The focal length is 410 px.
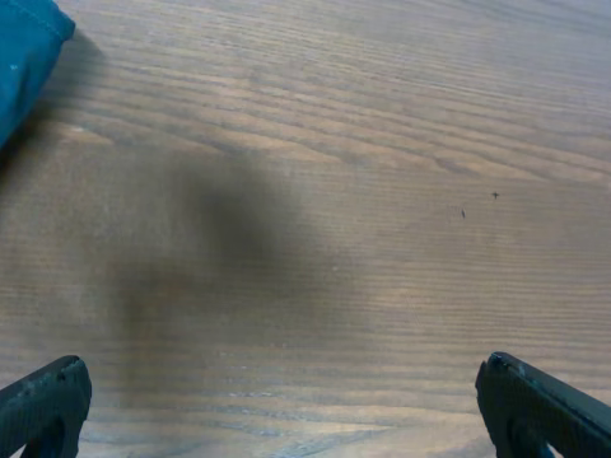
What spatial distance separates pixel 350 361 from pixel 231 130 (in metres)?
0.18

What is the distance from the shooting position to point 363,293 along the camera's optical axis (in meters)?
0.28

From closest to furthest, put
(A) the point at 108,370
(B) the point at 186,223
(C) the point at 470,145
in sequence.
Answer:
(A) the point at 108,370 < (B) the point at 186,223 < (C) the point at 470,145

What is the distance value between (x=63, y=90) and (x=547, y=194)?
384 millimetres

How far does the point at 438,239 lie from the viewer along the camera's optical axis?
0.31 metres

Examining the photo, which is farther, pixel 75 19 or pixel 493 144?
pixel 493 144

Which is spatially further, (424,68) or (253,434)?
(424,68)

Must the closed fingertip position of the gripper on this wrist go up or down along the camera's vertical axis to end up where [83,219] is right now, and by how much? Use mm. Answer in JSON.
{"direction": "up", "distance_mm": 40}

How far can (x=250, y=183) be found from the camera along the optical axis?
28.6 cm

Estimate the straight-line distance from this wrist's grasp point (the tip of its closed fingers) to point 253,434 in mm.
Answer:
154

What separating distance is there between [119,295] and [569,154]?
15.27 inches

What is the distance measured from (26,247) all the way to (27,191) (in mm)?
37

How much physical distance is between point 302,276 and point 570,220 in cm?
23.6

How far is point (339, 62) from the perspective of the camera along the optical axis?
1.157 feet

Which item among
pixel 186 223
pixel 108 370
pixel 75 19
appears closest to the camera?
pixel 108 370

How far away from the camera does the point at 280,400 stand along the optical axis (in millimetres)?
236

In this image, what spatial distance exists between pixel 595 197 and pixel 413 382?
9.58 inches

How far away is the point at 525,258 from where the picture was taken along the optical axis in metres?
0.32

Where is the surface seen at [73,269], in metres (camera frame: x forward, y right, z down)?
(0.234, -0.136, 0.023)

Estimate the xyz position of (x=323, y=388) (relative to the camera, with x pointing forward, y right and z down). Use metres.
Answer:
(0.244, 0.011, 0.094)

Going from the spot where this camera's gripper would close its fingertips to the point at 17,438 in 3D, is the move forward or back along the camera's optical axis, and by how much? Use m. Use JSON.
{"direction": "back", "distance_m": 0.028}

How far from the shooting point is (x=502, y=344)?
0.940ft

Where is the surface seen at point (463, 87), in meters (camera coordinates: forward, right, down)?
(0.379, 0.143, -0.128)

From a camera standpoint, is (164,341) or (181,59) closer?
(164,341)

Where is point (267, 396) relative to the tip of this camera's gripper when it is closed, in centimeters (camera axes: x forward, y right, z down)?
(14.0, -1.6, 6.2)

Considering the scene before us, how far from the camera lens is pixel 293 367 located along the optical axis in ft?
0.80

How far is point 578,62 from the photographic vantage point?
1.436 feet
